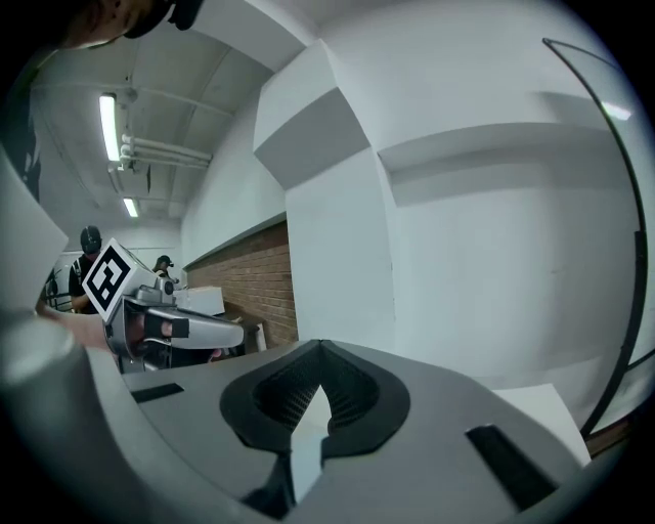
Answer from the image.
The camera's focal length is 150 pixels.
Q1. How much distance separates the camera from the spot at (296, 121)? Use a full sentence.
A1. The spot at (296, 121) has a depth from the camera of 39.4 cm.

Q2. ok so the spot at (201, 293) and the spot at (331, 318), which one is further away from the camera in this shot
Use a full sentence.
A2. From the camera's viewpoint, the farther of the spot at (201, 293) and the spot at (331, 318) is the spot at (201, 293).

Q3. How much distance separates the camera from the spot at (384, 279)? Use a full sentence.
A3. The spot at (384, 279) appears at a camera distance of 41.1 cm.

